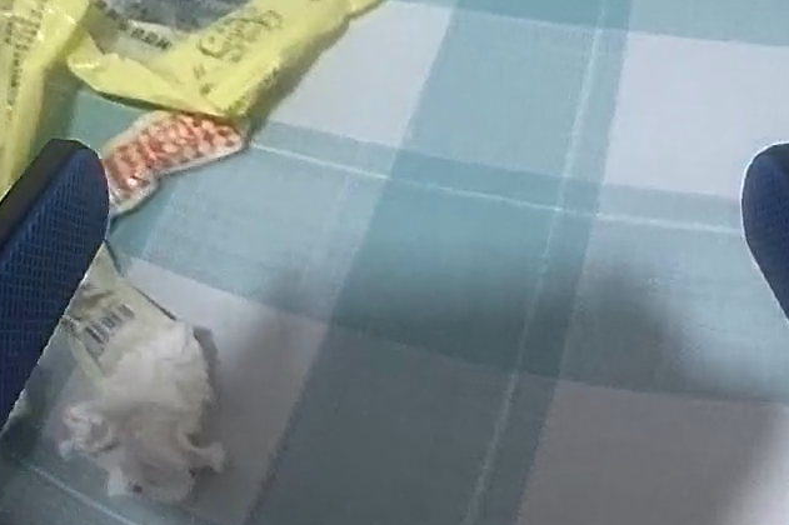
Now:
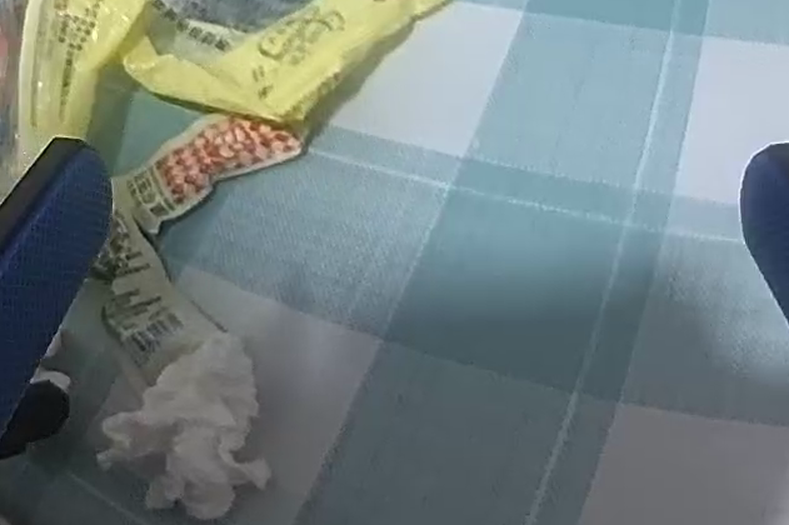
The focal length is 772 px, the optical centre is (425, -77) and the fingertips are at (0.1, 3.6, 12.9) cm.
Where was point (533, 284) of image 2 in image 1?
[469, 268]
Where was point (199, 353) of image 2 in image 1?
[152, 342]
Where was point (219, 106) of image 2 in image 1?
[162, 103]
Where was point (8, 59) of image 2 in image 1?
out of view
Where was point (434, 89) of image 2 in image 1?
[369, 84]
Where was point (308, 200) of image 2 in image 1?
[250, 193]
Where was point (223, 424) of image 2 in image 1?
[179, 409]
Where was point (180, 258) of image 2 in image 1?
[129, 251]
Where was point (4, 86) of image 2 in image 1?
out of view
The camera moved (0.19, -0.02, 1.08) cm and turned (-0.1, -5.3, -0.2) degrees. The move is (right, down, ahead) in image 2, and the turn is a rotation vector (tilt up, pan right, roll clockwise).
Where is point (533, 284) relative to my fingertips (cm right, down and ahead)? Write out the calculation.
In image 1: (469, 268)
Lens distortion: too large to triangulate
Depth by eye ≈ 20.7 cm
Right of the camera ≈ 3.2 cm
Down from the camera ≈ 10.6 cm
Offset = (right, down, depth) - fingertips = (3.2, 10.6, 20.7) - (0.1, 3.6, 12.9) = (3.1, 7.0, 7.8) cm
Between the fingers? no
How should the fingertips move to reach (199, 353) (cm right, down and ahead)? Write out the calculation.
In image 1: (152, 342)
Lens distortion: too large to triangulate
Depth by eye ≈ 18.9 cm
Right of the camera ≈ -6.5 cm
Down from the camera ≈ 12.3 cm
Offset = (right, down, depth) - fingertips = (-6.5, 12.3, 18.9) - (0.1, 3.6, 12.9) = (-6.6, 8.7, 6.0) cm
Between the fingers? no
